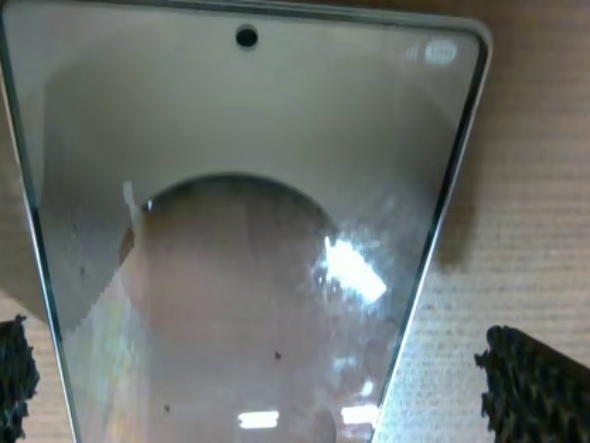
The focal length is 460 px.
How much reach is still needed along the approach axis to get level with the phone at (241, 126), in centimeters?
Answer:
roughly 0.7 centimeters
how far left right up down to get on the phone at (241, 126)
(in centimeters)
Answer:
0.4 centimeters to the left / 4.6 centimeters up
